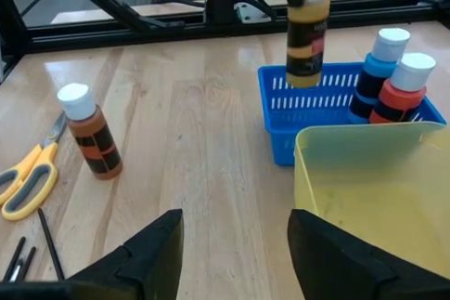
**Question:** Horizontal direction for moving the white cap near 76,101 to the yellow-labelled paint bottle? (left/right)
**Answer:** Right.

**Question:** Which way in the image should the gripper move, vertically, to back off from the white cap near 76,101? Reply with up or down.
**Answer:** Down.

**Question:** Judging by the image, which way, down or up, should the yellow-labelled paint bottle go to reach the white cap near 76,101?
**Answer:** Down.

